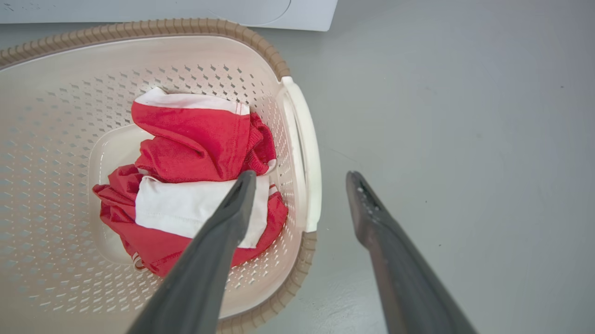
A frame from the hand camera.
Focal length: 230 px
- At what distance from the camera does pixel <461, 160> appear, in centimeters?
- 34.5cm
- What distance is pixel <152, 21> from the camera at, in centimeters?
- 20.8cm
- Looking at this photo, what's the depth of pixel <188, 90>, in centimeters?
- 29.1cm
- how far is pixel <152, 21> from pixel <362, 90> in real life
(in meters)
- 0.281m
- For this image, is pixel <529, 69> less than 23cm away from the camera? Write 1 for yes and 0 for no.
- 0
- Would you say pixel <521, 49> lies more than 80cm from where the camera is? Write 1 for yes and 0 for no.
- 0
